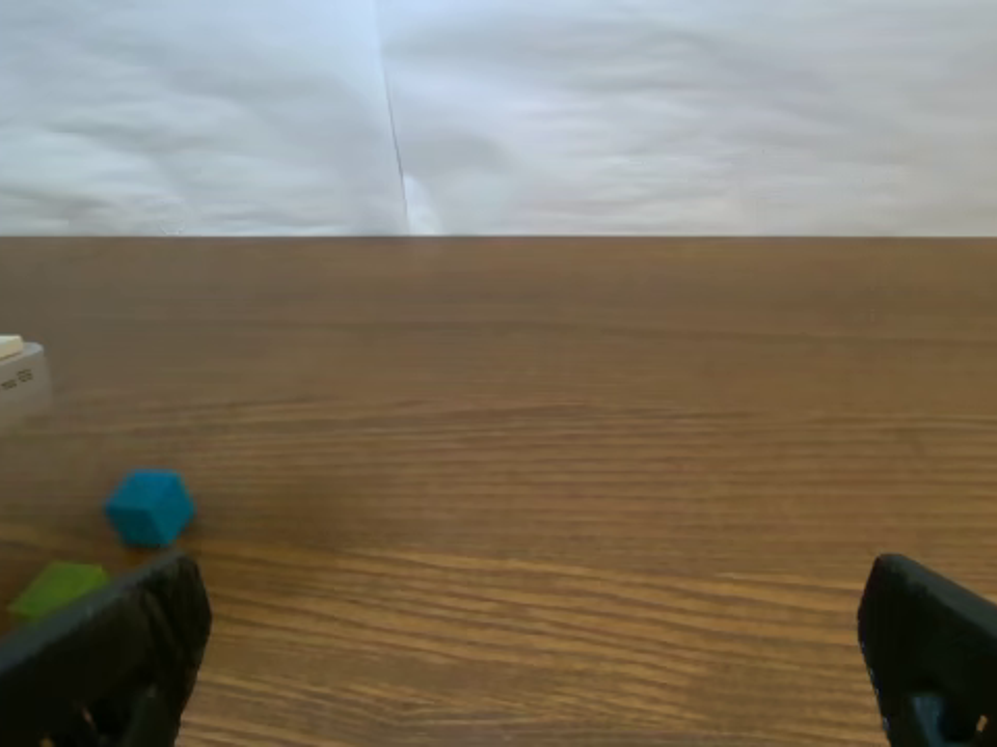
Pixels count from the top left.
Query: For my lab report, what is the width of the blue cube at (148, 507)? Answer in cm. Answer in a sentence.
Result: The true width of the blue cube at (148, 507) is 3.7 centimeters.
Query: From this vantage point, how far off is the blue cube at (148, 507)? Answer in cm. Answer in a sentence.
Result: From where the picture was taken, the blue cube at (148, 507) is about 33.1 centimeters away.
